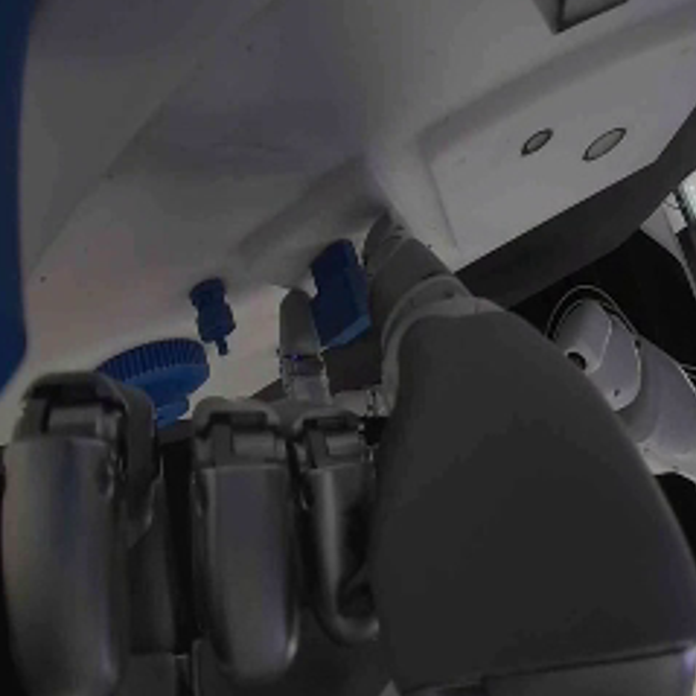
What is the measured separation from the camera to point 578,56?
9.7 cm

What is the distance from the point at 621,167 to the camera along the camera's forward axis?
7.61 inches

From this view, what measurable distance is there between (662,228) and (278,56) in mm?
1689

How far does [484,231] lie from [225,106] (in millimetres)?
165

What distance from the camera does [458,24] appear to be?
3.14 inches

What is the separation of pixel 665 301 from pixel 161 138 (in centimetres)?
147.2

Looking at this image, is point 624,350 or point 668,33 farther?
point 624,350

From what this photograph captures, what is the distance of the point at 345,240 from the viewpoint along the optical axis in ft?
0.461

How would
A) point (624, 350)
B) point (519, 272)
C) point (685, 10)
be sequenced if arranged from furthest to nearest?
point (519, 272) > point (624, 350) > point (685, 10)

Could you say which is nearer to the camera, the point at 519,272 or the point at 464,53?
the point at 464,53

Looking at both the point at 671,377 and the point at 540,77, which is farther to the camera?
the point at 671,377

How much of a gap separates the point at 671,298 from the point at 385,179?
4.683 ft

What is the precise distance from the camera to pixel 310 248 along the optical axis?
0.449ft

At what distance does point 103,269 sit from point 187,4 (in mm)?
79

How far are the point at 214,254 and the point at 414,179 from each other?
0.074 metres

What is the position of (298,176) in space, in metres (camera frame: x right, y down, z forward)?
(-0.015, -0.040, 0.111)

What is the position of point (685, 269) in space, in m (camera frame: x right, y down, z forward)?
(1.321, -0.263, 1.164)

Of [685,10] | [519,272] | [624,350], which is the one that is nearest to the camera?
[685,10]

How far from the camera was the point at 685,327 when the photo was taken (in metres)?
1.008

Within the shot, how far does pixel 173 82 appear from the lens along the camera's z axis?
53mm

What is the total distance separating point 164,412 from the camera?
0.593 ft

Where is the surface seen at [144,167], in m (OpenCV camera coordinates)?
(-0.047, -0.033, 0.081)

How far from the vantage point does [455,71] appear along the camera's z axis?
94 millimetres
